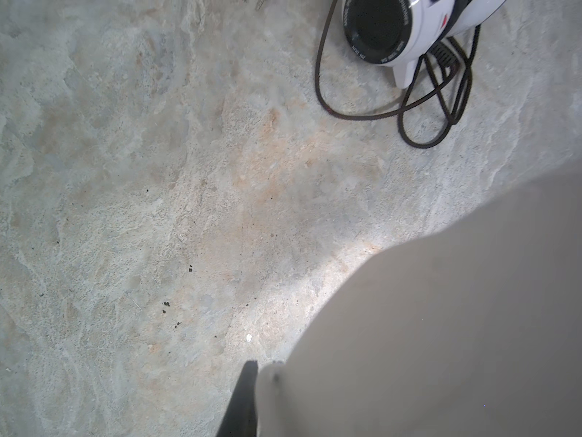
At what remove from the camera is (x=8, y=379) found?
0.228 meters

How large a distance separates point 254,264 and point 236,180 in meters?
0.091

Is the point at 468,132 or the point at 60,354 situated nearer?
the point at 60,354

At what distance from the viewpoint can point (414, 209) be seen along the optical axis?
31.3 cm

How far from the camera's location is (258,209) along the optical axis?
277mm

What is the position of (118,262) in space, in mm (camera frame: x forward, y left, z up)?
(248, 193, -46)

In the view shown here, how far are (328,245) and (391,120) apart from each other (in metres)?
0.152

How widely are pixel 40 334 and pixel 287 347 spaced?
28.1cm

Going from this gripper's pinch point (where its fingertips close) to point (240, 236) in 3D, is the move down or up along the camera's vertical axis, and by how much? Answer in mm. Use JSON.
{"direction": "up", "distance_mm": 36}

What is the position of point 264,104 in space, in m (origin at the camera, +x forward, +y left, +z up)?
(0.274, 0.031, 0.116)

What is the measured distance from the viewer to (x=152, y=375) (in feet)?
0.850

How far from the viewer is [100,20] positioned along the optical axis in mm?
239

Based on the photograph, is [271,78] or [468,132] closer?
[271,78]

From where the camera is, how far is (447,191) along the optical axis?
1.050 ft

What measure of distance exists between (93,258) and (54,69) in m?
0.186

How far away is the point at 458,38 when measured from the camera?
0.314 metres

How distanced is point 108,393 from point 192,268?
169 millimetres

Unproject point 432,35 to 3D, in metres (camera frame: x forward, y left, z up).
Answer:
(0.230, -0.117, 0.142)

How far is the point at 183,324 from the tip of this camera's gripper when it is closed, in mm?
215

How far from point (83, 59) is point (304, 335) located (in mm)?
368

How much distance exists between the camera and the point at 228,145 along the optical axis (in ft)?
0.878

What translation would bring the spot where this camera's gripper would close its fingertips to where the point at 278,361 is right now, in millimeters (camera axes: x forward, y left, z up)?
(197, 4, -107)

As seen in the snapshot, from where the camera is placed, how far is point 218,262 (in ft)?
0.885

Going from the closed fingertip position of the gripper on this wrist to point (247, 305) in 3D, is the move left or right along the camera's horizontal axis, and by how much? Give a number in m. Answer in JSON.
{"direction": "left", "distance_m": 0.041}
